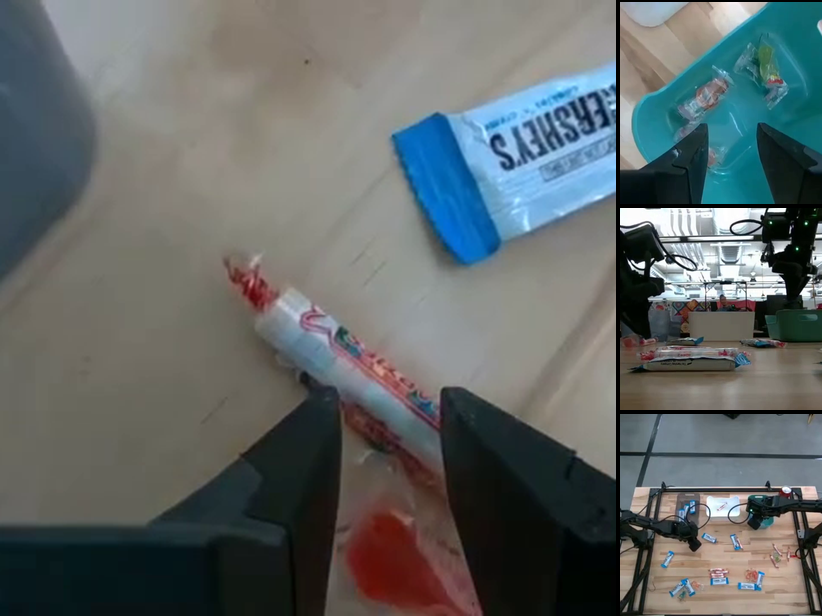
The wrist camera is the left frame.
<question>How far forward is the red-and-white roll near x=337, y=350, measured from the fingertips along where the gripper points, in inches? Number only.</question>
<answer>0.3</answer>
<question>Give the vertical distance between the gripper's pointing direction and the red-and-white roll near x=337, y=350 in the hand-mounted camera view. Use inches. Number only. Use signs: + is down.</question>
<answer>-0.4</answer>
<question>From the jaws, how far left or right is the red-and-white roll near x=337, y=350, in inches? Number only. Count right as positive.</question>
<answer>-0.4</answer>
